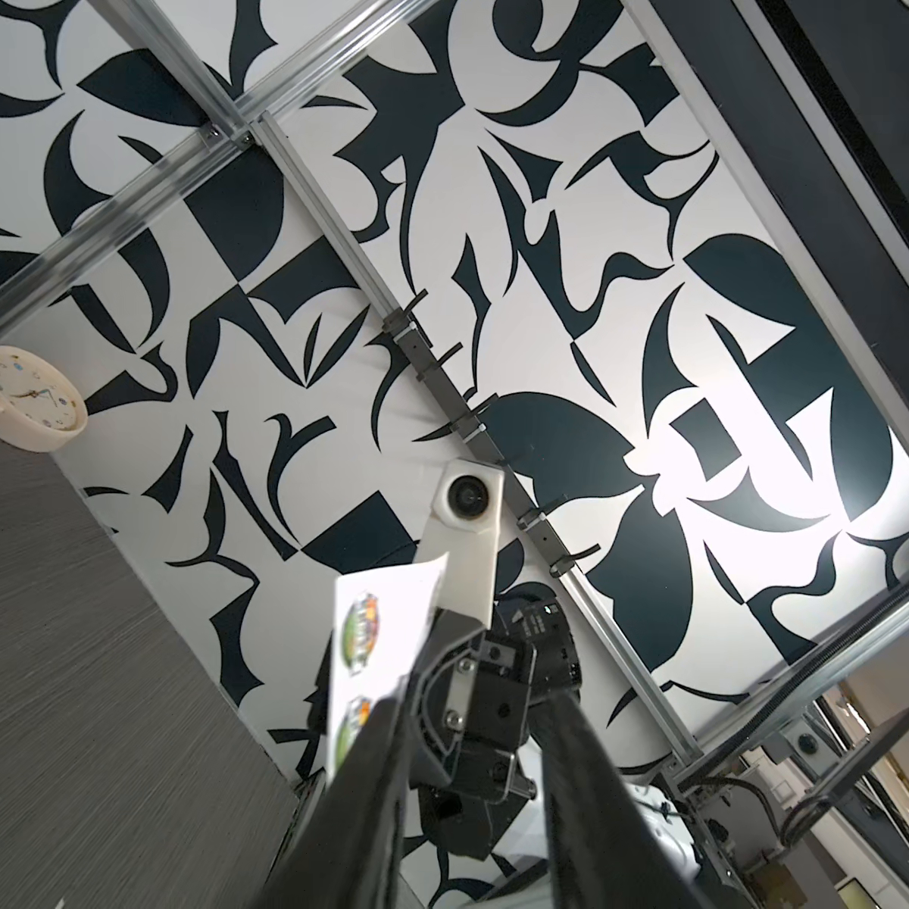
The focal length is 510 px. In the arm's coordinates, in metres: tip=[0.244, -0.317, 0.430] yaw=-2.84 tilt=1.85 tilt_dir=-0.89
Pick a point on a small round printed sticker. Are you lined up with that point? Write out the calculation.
Small round printed sticker: pixel (359, 626)
Spot straight below the gripper: left of the image
Gap right in the image ~ -0.018 m (measured in the arm's xy plane; from this camera angle, the point appears right of the landing spot)
Gap up in the image ~ 0.052 m
Image right, in the arm's axes = (cos(yaw), sin(yaw)) = (cos(-2.84), sin(-2.84)) = (-0.955, -0.297)
Image up, in the arm's axes = (-sin(yaw), cos(yaw)) = (0.297, -0.955)
Move = gap right * image right + gap up * image up = -0.018 * (-0.955, -0.297) + 0.052 * (0.297, -0.955) = (0.033, -0.044) m
New position = tip + move = (0.244, -0.317) + (0.033, -0.044) = (0.277, -0.361) m
Length of the move = sqrt(0.033**2 + (-0.044)**2) = 0.055 m
Lined up (within 0.02 m)? 0.055 >= 0.02, so no
